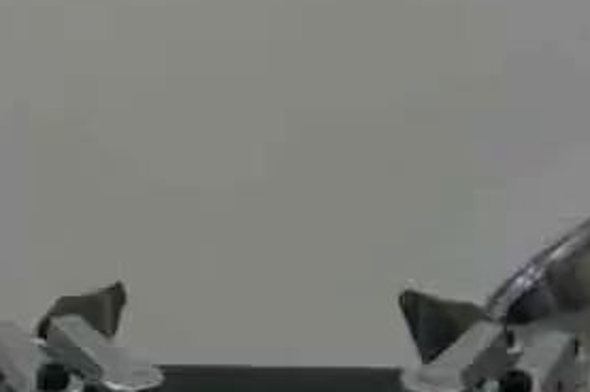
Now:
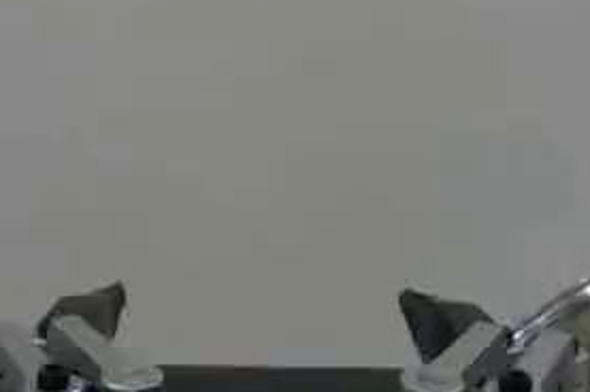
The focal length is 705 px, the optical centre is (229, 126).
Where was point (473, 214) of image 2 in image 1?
[488, 146]
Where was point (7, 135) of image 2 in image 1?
[2, 83]
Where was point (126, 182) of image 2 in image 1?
[128, 127]
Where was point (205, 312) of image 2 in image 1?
[214, 256]
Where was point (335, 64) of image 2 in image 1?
out of view
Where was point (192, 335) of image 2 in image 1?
[202, 279]
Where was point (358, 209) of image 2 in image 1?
[368, 146]
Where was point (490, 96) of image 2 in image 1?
[504, 24]
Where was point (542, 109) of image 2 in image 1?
[558, 35]
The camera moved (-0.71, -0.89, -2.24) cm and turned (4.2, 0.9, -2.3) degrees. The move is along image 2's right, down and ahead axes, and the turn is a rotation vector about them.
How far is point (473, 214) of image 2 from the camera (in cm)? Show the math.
Match in image 1: (488, 146)
Lens distortion: small
Without the rotation = (488, 146) rotated by (-4.2, -0.9, 2.3) degrees = (475, 208)
Disparity in y = 208 - 214 = -6 px, too small to triangulate
Depth by eye ≈ 66.3 cm
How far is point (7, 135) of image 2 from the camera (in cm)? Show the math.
Match in image 1: (2, 83)
Lens distortion: small
Without the rotation = (2, 83) rotated by (-4.2, -0.9, 2.3) degrees = (-9, 125)
Disparity in x = -9 - 7 = -16 px
Pixels from centre = -9 - 229 = -238 px
Depth = (focal length * move right - pixels from centre * move ahead) / disparity = (705 * (-0.71) - (-238) * (-2.24)) / (-16) = (-500.55 - 533.12) / (-16) = -1033.67 / (-16) = 64.6 cm
